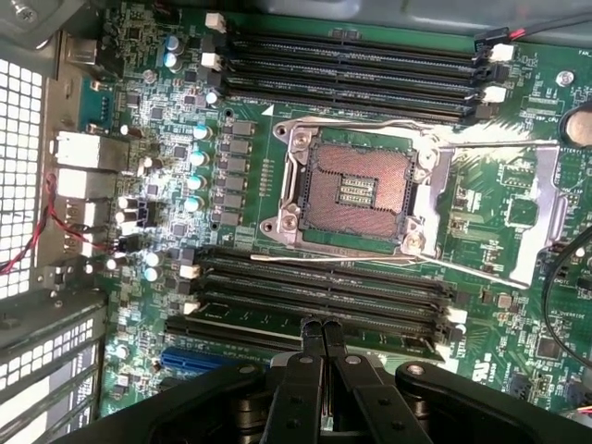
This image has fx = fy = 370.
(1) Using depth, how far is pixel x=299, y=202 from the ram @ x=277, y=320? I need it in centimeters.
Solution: around 6.8 cm
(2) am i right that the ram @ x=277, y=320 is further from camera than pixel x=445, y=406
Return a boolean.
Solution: true
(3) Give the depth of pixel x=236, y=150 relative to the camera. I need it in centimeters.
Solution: around 20.6 cm
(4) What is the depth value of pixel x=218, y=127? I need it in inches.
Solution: around 8.4 in
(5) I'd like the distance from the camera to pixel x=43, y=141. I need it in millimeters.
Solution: around 185 mm
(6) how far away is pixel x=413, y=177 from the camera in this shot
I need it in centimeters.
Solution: around 20.1 cm
